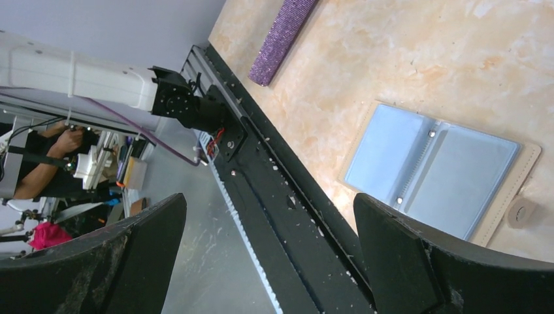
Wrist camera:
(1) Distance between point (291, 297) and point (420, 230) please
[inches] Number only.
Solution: 12.2
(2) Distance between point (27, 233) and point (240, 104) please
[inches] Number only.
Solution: 106.9
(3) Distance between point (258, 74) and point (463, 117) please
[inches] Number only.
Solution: 11.9
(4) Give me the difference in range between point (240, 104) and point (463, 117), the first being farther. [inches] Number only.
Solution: 11.7
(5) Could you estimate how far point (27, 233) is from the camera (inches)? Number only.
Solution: 89.8
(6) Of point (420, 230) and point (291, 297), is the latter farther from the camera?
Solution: Yes
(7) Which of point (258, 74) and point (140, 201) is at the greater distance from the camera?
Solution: point (140, 201)
